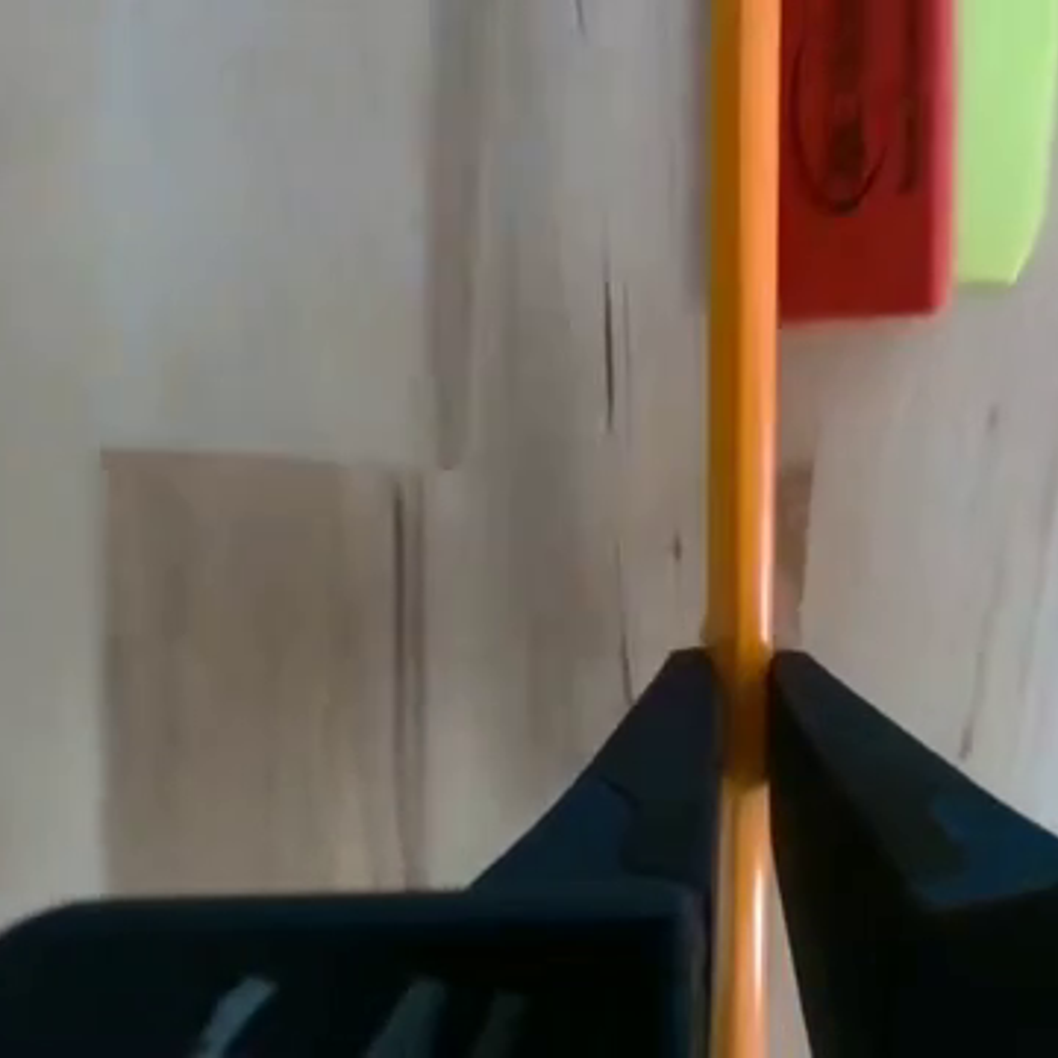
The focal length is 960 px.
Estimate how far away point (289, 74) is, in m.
0.105
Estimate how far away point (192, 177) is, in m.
0.106
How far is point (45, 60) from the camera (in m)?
0.103
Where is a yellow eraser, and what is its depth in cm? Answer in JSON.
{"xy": [1003, 201], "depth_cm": 11.3}
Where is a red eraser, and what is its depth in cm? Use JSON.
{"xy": [865, 166], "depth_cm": 10.4}
